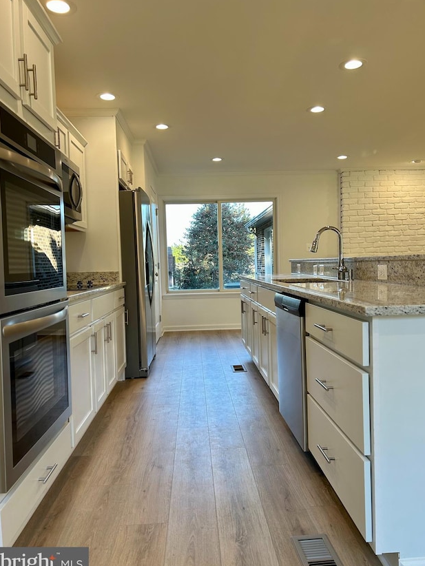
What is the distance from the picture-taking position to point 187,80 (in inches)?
118

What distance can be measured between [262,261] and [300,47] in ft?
13.4

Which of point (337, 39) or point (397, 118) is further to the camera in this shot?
point (397, 118)

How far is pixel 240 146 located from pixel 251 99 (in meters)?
1.34

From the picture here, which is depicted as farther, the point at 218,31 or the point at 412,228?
the point at 412,228

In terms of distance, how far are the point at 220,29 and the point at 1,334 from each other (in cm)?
219

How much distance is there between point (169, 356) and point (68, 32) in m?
3.12

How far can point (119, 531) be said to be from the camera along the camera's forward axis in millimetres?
1469

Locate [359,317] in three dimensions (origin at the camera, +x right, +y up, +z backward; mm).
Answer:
(474, -110, -1237)

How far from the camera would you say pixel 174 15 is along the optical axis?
2209 mm

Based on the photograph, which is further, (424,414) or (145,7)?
(145,7)

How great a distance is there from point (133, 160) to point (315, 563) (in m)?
4.10

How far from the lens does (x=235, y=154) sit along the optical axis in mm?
5062

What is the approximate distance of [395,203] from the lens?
6.05 meters

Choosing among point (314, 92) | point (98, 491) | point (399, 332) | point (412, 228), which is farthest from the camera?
point (412, 228)

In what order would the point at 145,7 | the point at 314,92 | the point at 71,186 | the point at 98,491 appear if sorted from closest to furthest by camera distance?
the point at 98,491 < the point at 145,7 < the point at 71,186 < the point at 314,92

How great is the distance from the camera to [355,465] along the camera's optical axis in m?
1.25

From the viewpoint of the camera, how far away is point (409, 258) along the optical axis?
194 centimetres

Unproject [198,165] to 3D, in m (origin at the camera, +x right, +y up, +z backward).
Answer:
(-0.21, 1.70, -5.57)

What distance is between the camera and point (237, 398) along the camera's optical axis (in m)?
2.93

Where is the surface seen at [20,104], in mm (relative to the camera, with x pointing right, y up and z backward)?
(-803, 747, -1609)

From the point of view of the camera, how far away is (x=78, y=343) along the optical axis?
82.8 inches

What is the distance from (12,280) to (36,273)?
0.66 feet
